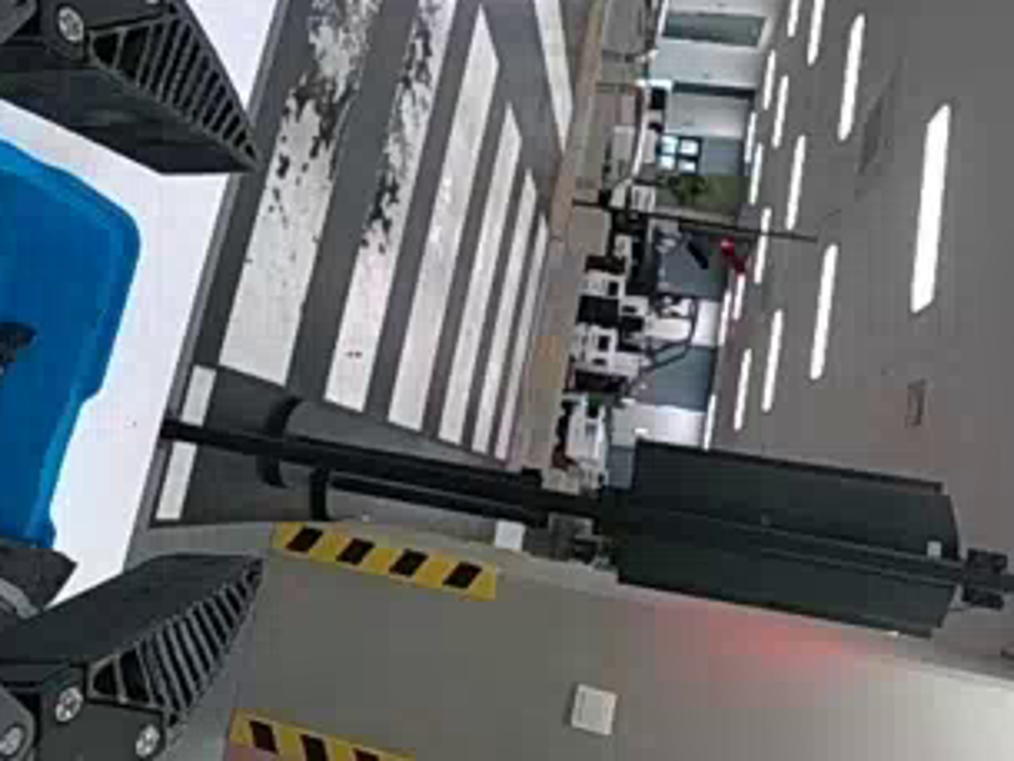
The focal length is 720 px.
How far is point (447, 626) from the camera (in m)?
2.33
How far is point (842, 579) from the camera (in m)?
1.59
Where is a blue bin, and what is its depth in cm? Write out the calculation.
Pixel: (61, 240)
Opposite edges: (25, 156), (33, 544)
Size in the image = sqrt((33 - 25)**2 + (544 - 156)**2) = 388 px
Actual size ~ 23.1 cm
Distance = focal length * actual size / size in the image = 720 * 23.1 / 388 = 42.9 cm
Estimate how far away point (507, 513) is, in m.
2.86
